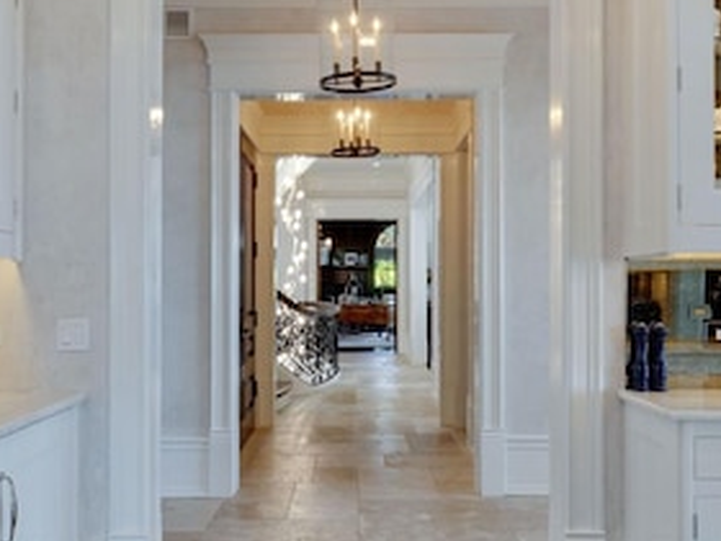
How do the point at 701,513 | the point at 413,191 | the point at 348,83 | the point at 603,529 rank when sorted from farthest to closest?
the point at 413,191 > the point at 348,83 > the point at 603,529 > the point at 701,513

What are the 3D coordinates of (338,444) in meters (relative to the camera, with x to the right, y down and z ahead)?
(-0.18, 1.45, 7.26)

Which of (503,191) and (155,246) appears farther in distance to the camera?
(503,191)

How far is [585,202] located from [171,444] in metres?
3.33

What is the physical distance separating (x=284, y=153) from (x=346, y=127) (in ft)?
2.91

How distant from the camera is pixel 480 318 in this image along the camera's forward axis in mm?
5761

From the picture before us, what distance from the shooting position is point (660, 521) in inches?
113

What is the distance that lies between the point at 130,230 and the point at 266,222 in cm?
448

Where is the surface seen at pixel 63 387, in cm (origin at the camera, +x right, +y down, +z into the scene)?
(-109, 43, 320)

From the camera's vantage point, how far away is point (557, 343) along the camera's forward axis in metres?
3.28

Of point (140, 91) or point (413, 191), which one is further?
point (413, 191)

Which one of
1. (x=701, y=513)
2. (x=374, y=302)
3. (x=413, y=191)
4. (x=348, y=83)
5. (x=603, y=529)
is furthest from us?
(x=374, y=302)

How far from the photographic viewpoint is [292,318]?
12.0 meters

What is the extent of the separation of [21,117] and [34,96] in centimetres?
9

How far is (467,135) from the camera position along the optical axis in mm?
6795

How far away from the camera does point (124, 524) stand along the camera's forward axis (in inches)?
126

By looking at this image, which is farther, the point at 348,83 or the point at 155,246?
the point at 348,83

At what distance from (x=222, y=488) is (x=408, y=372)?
26.7 feet

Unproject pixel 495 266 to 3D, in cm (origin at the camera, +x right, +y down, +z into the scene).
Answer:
(87, -2, 558)

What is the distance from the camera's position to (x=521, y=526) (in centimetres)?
480

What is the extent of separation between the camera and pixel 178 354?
5.49m

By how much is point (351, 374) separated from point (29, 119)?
10.1 metres

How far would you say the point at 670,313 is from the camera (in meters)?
3.34
